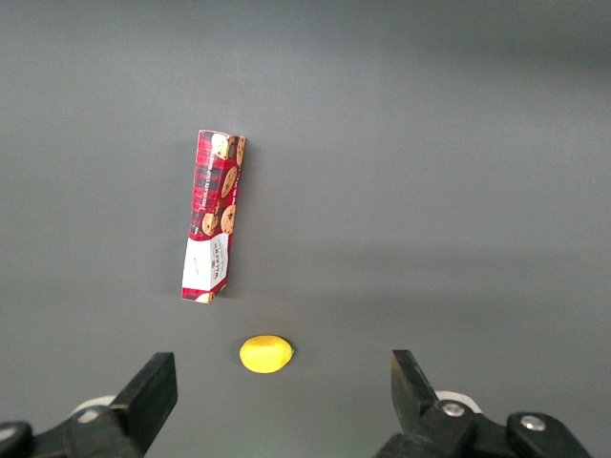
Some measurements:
- Looking at this photo, what's the depth of the spot at pixel <326, 258>? Answer in centimeters. Roughly is fine. Answer in JSON.
- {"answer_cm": 58}
- Estimate depth: the spot at pixel <595, 389>. Answer in centimeters. Roughly is fine. Answer in JSON.
- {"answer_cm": 64}
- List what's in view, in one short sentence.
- A red and white cookie box, a yellow lemon-shaped object and two black gripper fingers are on or above a grey surface.
- Give me the direct distance from the box near <213, 230> to the spot at pixel <418, 72>. Answer in centimeters. Roughly is fine. Answer in JSON.
- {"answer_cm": 36}
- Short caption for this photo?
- Cookie box and lemon-like object near a gripper
- What distance separates the box near <213, 230> from the camera? Answer in centimeters. Roughly is fine. Answer in JSON.
- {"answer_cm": 50}
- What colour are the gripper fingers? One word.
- Black
